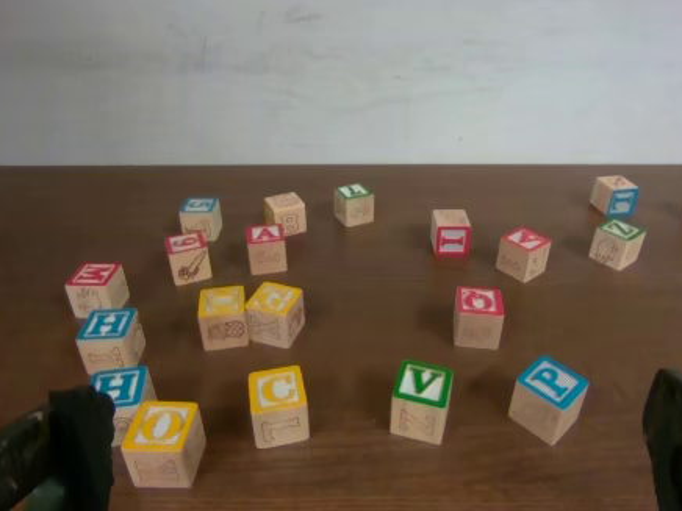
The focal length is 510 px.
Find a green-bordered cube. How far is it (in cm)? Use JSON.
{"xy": [419, 400], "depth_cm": 27.6}
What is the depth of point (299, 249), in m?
0.461
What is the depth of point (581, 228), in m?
0.501
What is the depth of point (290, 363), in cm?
33.9
